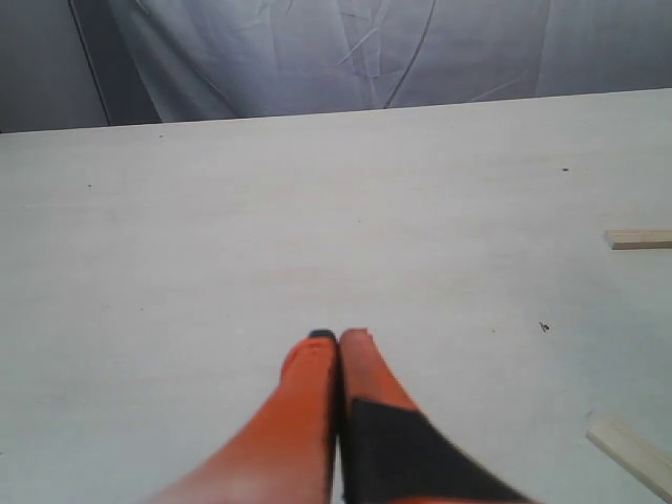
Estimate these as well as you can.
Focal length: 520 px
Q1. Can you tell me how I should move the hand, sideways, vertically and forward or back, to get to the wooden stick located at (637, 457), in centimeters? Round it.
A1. 16 right / 13 down / 11 forward

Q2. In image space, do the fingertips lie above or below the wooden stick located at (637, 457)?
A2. above

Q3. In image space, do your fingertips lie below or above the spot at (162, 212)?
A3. below

